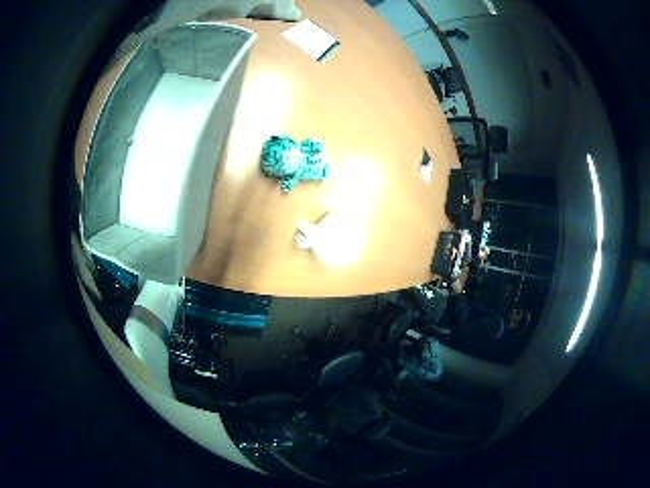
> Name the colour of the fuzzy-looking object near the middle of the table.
Teal
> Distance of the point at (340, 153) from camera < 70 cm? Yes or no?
Yes.
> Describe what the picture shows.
A fisheye view of a table in a dim room, with an open rectangular bin, a fuzzy-looking object and a few small pale items on it.
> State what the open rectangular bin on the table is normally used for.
It is normally used for holding or storing things.
